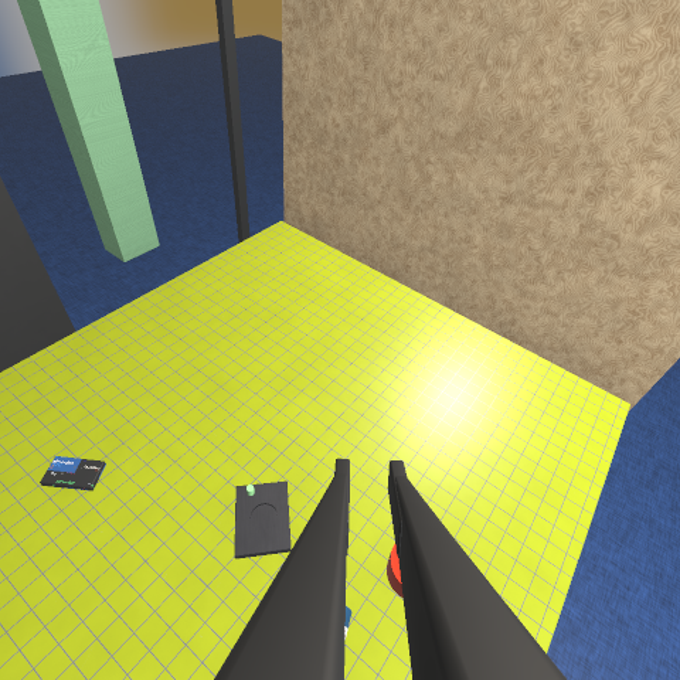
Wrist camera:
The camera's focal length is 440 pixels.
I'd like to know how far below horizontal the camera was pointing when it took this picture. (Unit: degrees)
46°
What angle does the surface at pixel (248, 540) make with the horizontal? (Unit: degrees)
0°
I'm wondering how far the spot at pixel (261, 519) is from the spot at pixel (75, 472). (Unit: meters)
0.227 m
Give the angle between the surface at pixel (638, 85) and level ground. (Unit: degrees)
90°
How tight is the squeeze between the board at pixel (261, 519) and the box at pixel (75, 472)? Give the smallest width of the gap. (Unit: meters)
0.162 m
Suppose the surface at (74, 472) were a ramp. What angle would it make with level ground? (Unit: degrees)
0°
